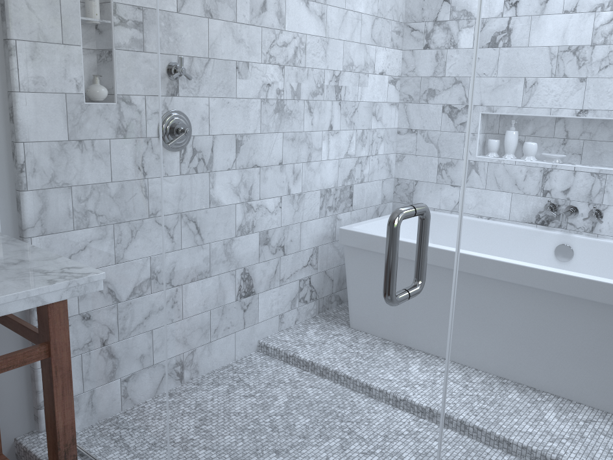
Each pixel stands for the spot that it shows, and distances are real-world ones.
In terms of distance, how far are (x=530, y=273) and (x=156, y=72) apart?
3.03m

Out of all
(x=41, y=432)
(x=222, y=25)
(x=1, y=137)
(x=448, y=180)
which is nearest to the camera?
(x=1, y=137)

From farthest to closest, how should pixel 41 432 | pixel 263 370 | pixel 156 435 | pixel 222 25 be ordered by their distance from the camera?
1. pixel 222 25
2. pixel 263 370
3. pixel 156 435
4. pixel 41 432

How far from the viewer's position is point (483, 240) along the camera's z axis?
462cm

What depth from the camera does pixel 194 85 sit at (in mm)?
4315

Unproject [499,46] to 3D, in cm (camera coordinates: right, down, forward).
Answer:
(167, -160, 497)

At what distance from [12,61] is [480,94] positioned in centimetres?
401

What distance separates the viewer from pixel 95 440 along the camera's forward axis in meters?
3.76

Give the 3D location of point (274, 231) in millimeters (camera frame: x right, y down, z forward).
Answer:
(-237, 9, 4212)

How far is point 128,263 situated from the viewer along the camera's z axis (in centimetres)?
388

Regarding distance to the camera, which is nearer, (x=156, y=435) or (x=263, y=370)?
(x=156, y=435)

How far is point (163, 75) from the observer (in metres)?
4.29

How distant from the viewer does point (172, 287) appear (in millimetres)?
3838

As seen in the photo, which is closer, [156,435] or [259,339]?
[156,435]

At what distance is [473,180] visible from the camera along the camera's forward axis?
4.82m

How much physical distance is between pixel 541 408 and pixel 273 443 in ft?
5.40

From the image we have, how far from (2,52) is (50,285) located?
35.0 inches

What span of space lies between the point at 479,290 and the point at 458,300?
15 cm

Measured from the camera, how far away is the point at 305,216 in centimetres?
440

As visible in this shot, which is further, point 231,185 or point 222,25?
point 222,25

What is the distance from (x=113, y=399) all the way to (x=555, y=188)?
12.0 ft

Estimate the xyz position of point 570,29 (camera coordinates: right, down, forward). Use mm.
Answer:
(2212, -1679, 4779)

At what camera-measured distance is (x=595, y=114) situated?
461 cm
